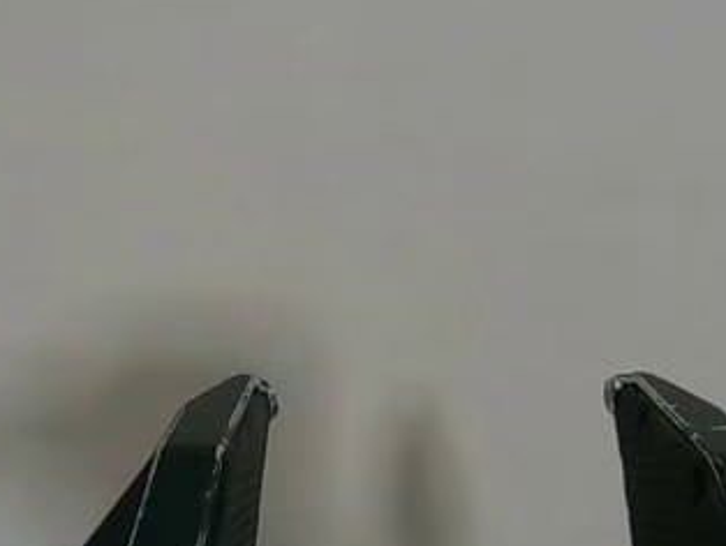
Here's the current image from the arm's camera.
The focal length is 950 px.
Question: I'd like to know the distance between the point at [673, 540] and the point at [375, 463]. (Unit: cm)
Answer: About 10.6 centimeters

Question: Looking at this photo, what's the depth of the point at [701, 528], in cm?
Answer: About 8.1 centimeters

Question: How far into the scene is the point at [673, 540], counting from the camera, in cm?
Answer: About 8.7 centimeters

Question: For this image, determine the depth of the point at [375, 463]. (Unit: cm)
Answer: About 18.9 centimeters

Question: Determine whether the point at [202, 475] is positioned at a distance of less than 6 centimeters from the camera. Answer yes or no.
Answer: No

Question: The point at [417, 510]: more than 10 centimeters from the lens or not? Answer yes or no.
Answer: Yes

